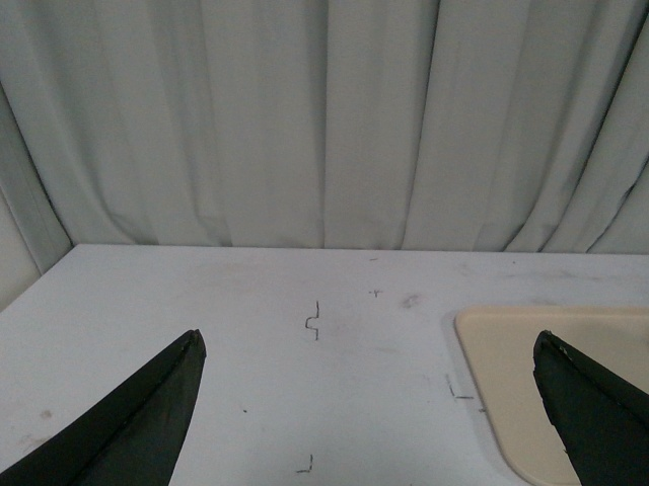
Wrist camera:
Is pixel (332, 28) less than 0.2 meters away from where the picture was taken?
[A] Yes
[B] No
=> B
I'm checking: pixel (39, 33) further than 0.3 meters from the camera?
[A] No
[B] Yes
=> B
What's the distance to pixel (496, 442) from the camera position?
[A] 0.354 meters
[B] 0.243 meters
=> A
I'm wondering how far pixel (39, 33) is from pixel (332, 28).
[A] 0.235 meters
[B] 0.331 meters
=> B
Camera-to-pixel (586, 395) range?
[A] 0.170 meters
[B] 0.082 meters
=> B
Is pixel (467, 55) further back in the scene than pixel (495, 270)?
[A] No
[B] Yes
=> A
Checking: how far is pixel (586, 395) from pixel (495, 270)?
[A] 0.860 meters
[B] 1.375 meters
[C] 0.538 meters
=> C
